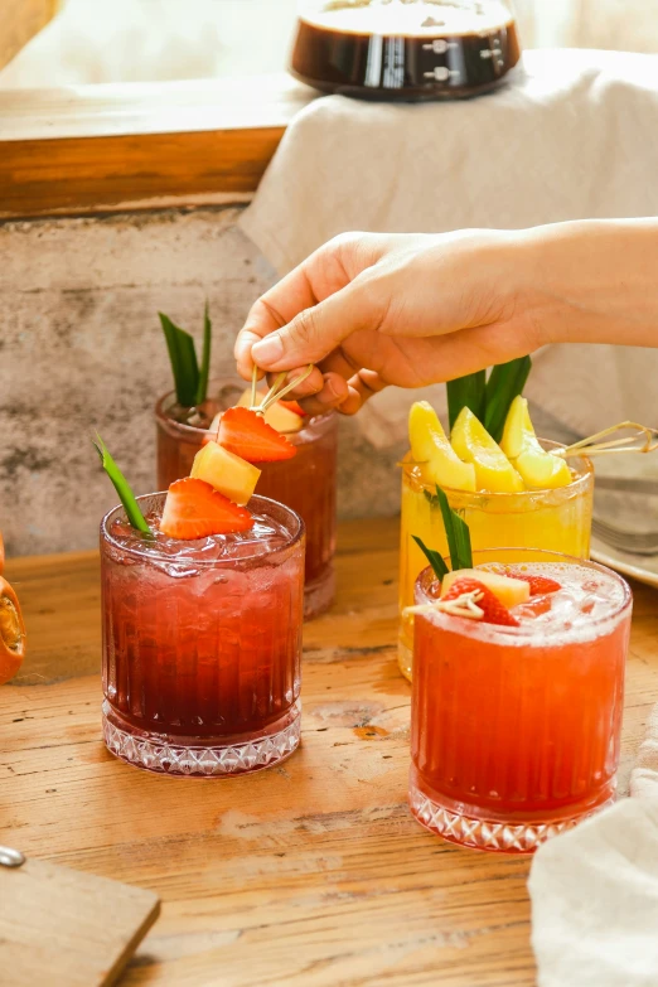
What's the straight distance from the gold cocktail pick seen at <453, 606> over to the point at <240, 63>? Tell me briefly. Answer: Close to 19.5 in.
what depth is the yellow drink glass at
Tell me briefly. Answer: 33.9 in from the camera.
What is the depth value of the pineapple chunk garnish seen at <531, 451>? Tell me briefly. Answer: I'd say 34.8 in.
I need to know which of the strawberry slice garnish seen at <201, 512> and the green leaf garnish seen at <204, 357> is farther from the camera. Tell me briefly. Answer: The green leaf garnish.
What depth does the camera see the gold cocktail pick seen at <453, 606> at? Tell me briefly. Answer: Approximately 29.2 in.
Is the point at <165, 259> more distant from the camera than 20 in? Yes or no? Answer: yes
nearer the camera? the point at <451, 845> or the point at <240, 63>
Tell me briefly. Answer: the point at <451, 845>
